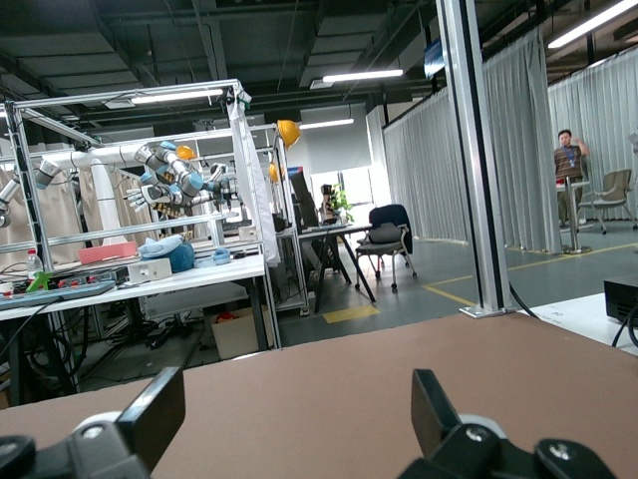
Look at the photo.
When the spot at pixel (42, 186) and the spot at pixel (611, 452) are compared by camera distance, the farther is the spot at pixel (42, 186).
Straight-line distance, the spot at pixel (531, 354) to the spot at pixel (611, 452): 16 cm.
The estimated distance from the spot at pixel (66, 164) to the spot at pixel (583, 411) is 339 cm.
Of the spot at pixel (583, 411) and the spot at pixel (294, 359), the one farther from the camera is the spot at pixel (294, 359).
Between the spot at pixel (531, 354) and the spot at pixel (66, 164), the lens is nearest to the spot at pixel (531, 354).
